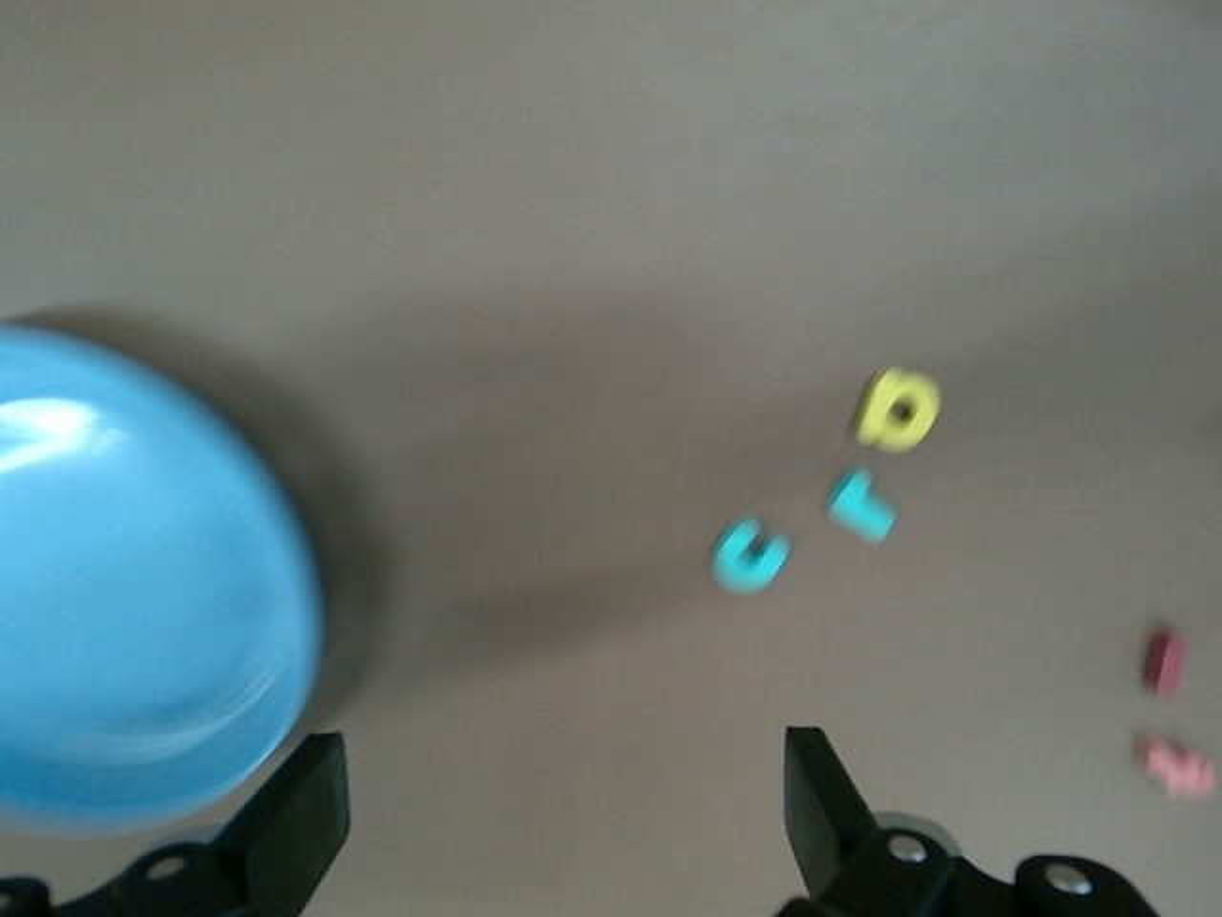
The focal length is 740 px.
**Question:** Pulling the yellow a-shaped letter toward the side edge of the photo it's closest to: right or left?
**Answer:** right

**Question:** For the yellow a-shaped letter to be deleted by the crop, which half of the frame should be trimmed off, left or right?
**Answer:** right

